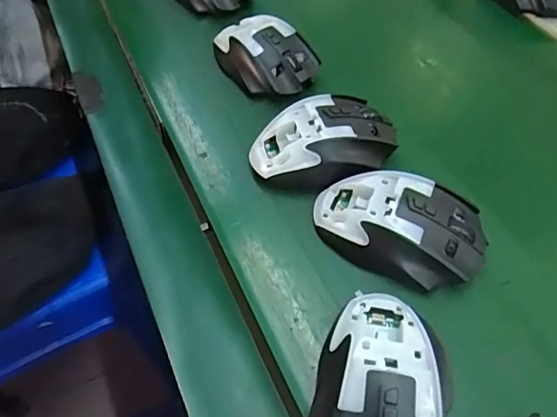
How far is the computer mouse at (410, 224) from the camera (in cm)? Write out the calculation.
Edges: (317, 195), (484, 262)
Real size ≈ 12.4 cm
Apparent size = sqrt((484 - 317)^2 + (262 - 195)^2) = 180 px
Focal length ≈ 490 px
Depth = focal length * real size / apparent size = 490 * 12.4 / 180 = 33.8 cm
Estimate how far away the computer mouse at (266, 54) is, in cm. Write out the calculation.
Edges: (214, 56), (318, 56)
Real size ≈ 9.7 cm
Apparent size = 318 - 214 = 104 px
Depth = focal length * real size / apparent size = 490 * 9.7 / 104 = 45.7 cm
